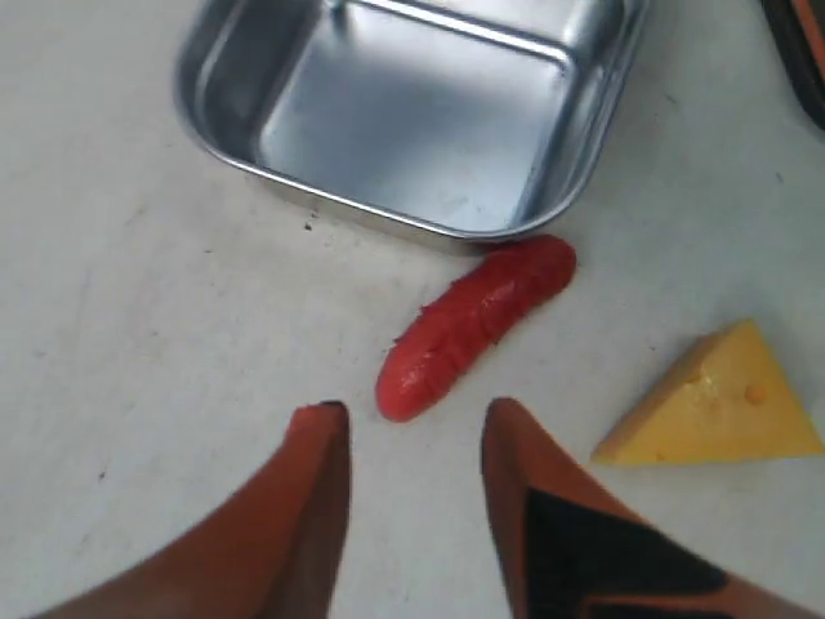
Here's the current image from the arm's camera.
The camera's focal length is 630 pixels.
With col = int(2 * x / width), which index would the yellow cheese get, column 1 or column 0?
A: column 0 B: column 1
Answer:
B: column 1
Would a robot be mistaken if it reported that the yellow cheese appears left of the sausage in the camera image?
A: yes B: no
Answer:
A: yes
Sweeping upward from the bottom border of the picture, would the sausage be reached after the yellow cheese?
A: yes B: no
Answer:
A: yes
